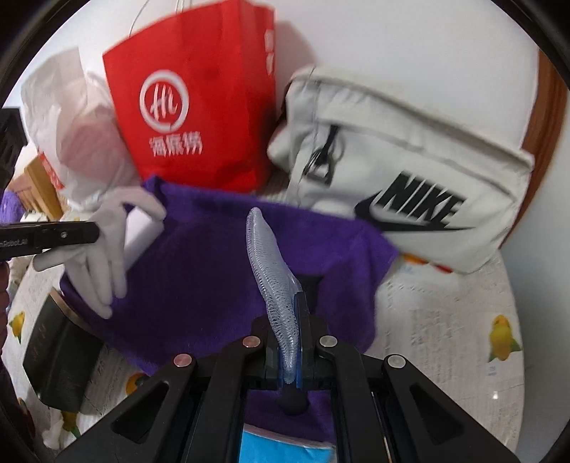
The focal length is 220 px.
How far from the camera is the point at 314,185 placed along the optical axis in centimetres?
22.4

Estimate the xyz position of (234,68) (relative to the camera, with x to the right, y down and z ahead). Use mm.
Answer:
(-57, -180, 169)

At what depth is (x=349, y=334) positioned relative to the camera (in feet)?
0.504

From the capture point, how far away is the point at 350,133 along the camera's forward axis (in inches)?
7.31

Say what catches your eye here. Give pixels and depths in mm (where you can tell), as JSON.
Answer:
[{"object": "grey Nike pouch", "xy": [409, 171], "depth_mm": 177}, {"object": "clear mesh pouch", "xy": [269, 270]}, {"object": "dark box", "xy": [57, 363]}, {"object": "fruit-print bedsheet", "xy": [445, 338], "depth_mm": 171}, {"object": "blue packet", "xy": [285, 447]}, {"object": "cloth", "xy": [200, 270], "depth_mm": 223}]

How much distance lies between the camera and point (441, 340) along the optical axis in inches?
6.68

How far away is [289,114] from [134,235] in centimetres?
22.9

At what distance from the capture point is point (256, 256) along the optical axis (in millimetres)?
115

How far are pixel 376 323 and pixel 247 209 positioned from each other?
189 millimetres

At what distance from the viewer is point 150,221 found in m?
0.233

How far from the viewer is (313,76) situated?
17.2 centimetres

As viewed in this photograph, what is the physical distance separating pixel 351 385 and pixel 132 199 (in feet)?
0.769

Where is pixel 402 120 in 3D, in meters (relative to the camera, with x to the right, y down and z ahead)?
(0.107, -0.116, 0.166)

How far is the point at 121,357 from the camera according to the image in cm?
15.3

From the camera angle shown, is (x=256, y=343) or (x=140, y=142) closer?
(x=256, y=343)

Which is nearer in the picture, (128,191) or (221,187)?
(128,191)

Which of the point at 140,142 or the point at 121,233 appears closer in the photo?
the point at 121,233

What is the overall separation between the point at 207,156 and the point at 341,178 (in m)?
0.172
